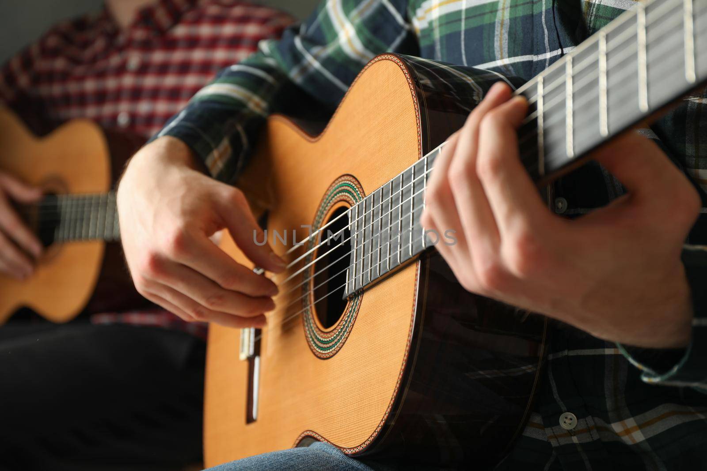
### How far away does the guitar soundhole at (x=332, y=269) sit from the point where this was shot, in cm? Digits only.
63.8

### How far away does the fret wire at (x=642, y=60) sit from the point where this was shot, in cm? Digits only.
38.9

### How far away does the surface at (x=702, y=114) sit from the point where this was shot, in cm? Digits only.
52.0

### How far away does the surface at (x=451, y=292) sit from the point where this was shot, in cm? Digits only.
51.1

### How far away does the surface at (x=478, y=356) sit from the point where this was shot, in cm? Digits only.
52.4

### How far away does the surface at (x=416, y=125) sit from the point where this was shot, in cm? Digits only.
53.6

